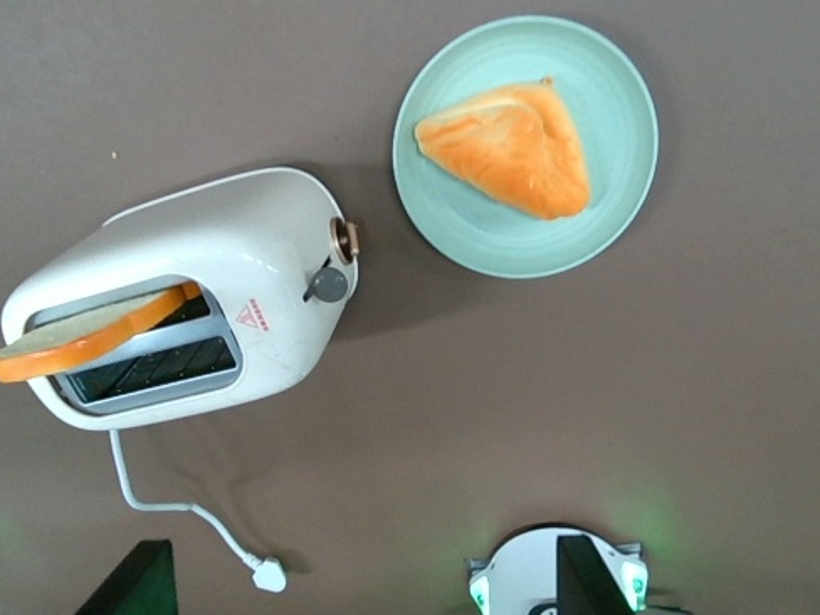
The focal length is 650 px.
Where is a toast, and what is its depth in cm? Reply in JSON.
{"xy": [511, 152], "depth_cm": 46.8}
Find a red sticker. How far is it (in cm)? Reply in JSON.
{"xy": [254, 313], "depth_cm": 41.9}
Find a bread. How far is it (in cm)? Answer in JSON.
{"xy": [88, 338], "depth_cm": 37.1}
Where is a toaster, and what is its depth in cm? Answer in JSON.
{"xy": [257, 249], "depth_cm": 40.9}
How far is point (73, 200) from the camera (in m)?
0.576
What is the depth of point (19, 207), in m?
0.584
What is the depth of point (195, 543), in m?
0.750
